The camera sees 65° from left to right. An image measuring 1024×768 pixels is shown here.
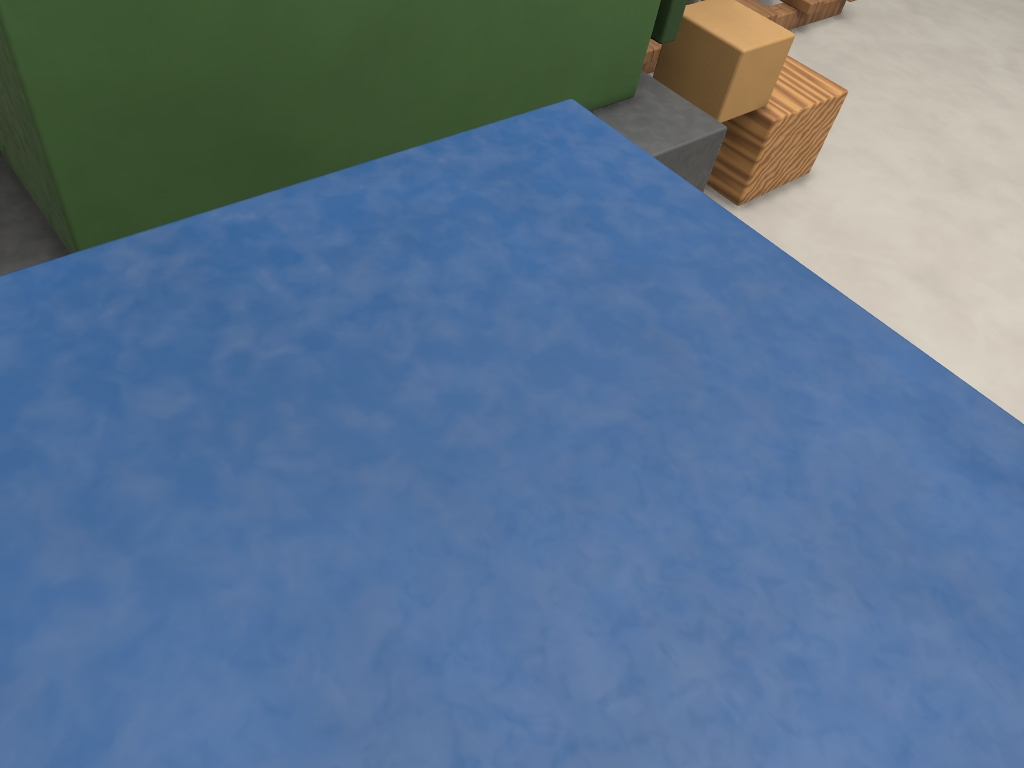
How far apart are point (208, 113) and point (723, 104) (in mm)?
1618

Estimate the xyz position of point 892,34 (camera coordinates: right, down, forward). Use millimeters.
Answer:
(1969, -1808, 4168)

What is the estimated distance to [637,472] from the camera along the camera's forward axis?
83.7cm

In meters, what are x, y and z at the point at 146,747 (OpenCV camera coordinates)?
(-0.273, 0.272, 0.602)

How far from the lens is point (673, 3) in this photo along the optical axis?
7.358 feet

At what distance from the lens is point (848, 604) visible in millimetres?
768

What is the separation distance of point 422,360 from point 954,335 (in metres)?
2.289

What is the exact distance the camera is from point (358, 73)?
5.621ft

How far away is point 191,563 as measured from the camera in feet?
2.306

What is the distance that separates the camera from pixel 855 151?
10.836 feet

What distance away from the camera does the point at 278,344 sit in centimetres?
88.5

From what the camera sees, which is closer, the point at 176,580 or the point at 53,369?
the point at 176,580

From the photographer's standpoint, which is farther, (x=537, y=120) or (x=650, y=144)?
(x=650, y=144)

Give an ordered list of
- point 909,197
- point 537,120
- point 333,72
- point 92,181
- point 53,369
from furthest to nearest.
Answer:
point 909,197
point 333,72
point 92,181
point 537,120
point 53,369

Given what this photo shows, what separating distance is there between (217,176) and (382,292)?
88.4 centimetres

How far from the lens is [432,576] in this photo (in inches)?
28.61

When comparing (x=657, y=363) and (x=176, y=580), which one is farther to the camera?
(x=657, y=363)

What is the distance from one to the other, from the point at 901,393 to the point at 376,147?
1328 millimetres

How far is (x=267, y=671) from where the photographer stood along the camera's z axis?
2.136 feet

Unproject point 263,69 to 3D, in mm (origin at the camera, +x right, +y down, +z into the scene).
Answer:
(-482, -611, 1564)

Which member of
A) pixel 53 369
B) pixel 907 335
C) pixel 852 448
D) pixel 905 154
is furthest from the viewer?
pixel 905 154

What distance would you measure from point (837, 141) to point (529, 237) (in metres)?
2.746

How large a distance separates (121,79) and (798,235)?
2226mm
